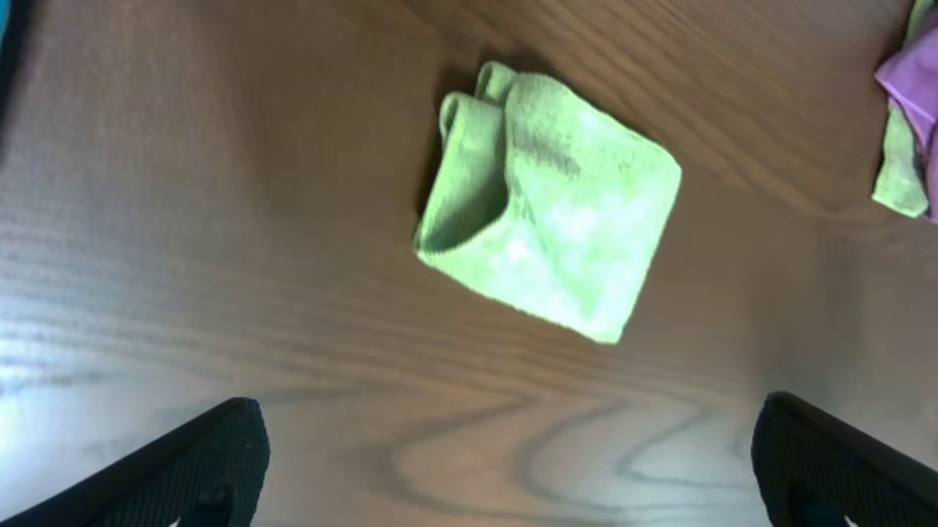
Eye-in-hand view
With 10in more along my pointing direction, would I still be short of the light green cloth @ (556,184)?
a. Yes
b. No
b

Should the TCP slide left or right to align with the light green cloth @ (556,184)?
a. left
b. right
b

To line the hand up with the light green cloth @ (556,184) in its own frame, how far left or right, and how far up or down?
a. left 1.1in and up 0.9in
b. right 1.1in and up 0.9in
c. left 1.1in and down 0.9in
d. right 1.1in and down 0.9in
d

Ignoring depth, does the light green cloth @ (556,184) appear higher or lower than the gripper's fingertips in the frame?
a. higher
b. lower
a

